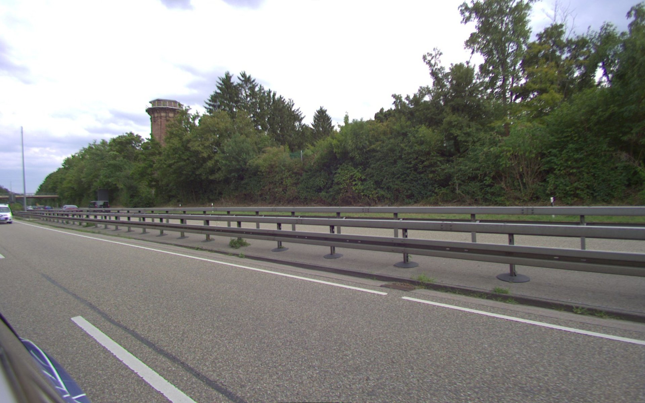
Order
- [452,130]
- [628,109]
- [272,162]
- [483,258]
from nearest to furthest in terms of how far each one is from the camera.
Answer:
[483,258]
[628,109]
[452,130]
[272,162]

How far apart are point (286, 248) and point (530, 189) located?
1751 centimetres

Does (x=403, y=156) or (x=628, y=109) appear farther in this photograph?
(x=403, y=156)

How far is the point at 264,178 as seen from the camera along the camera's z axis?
37.4 meters

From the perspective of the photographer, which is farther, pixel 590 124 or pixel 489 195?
pixel 489 195

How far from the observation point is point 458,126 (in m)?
23.5

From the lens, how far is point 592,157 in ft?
58.6

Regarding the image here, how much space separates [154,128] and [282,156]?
53445 mm

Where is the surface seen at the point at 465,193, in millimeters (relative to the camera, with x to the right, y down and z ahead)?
(10267, -429, 23248)

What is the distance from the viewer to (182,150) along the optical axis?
4529 centimetres

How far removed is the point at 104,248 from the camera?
11.6 m

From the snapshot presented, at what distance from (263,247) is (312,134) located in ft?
215

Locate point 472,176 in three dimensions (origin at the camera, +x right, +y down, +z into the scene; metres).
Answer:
(10.38, -1.54, 22.48)

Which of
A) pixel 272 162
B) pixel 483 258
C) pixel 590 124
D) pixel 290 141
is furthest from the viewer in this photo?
pixel 290 141

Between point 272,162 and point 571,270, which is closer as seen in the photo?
point 571,270

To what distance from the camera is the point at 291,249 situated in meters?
9.51

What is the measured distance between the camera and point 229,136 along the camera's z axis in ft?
147

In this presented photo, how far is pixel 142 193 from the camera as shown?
67.0 meters

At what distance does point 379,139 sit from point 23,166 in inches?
2306

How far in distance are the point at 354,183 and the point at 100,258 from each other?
69.1 feet

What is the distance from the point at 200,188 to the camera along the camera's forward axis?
4670 cm

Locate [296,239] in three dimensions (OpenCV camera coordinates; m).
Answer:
(-0.54, 1.00, 8.73)

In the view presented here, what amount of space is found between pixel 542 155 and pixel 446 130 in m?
6.12
